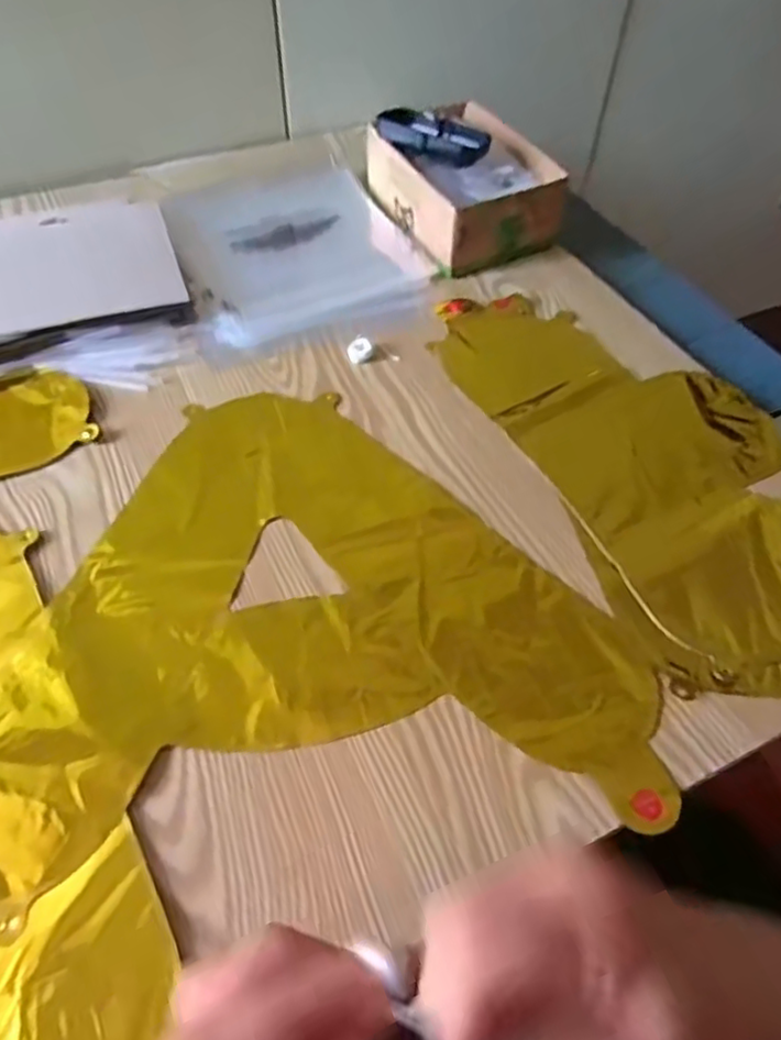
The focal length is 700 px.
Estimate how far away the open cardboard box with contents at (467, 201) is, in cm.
68.0
